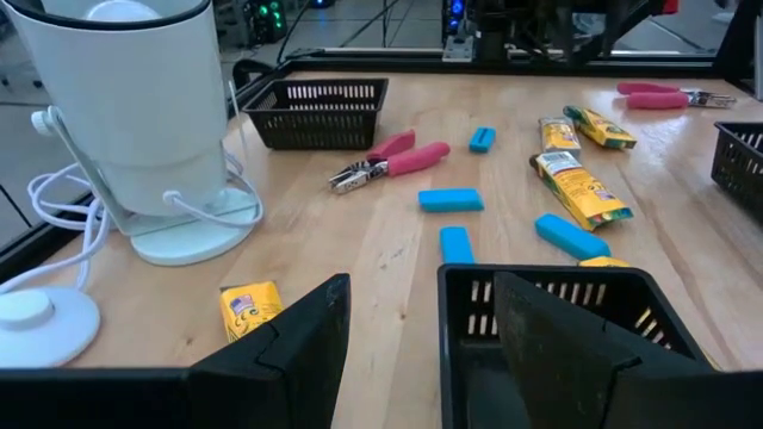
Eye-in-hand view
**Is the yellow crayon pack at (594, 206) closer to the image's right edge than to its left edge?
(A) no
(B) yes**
(B)

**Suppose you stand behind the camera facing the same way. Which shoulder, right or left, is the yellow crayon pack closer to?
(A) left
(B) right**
(B)

